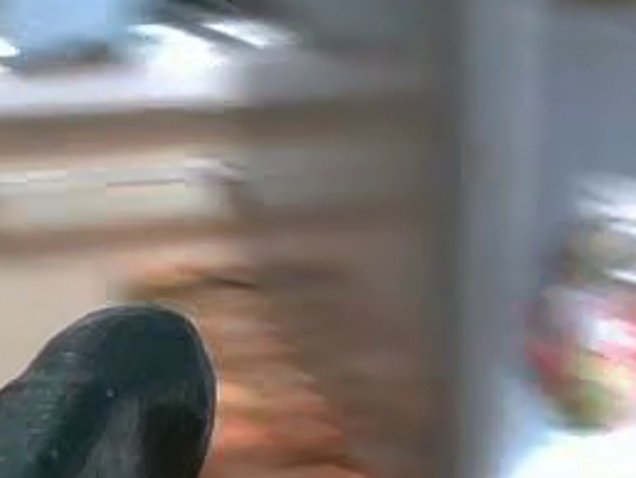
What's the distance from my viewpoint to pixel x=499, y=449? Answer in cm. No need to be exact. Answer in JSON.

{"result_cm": 41}

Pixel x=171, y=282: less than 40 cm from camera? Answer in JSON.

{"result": false}

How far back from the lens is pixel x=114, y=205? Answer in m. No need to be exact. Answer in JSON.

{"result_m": 0.79}

